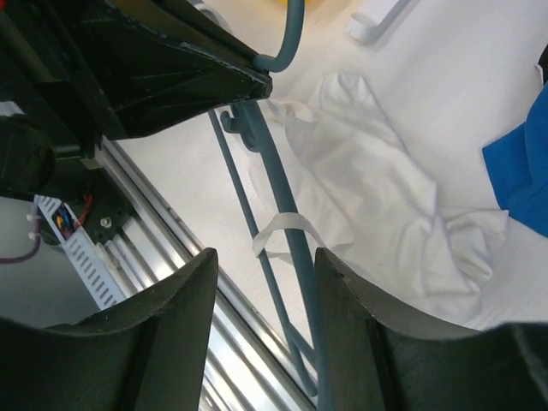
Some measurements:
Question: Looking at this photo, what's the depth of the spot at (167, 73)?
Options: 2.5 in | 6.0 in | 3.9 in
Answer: 6.0 in

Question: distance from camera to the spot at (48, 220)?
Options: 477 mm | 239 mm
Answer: 477 mm

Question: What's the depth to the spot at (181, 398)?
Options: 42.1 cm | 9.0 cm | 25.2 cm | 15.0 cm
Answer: 9.0 cm

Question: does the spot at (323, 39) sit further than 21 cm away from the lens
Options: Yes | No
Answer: Yes

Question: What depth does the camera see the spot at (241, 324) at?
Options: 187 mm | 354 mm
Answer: 354 mm

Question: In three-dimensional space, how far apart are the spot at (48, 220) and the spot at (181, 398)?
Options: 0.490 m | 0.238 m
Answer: 0.490 m

